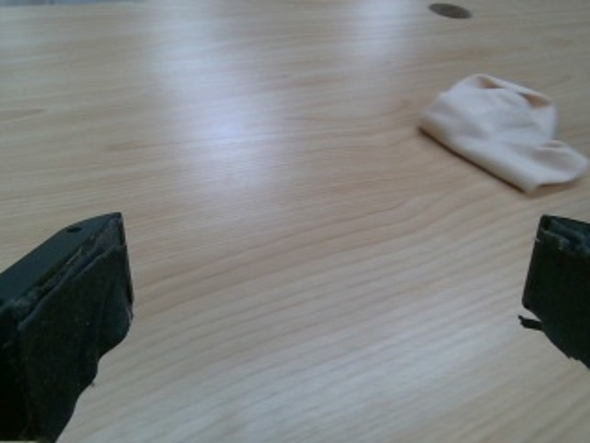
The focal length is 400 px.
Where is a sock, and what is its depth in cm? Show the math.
Position in the image: (504, 130)
Opposite edges: (445, 92), (583, 173)
Size in the image = sqrt((583 - 445)^2 + (173 - 92)^2) = 160 px
Physical size: about 9.6 cm
Depth = focal length * physical size / size in the image = 400 * 9.6 / 160 = 24.0 cm
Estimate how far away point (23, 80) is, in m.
0.28
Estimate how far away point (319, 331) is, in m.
0.17
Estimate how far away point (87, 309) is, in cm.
7.2
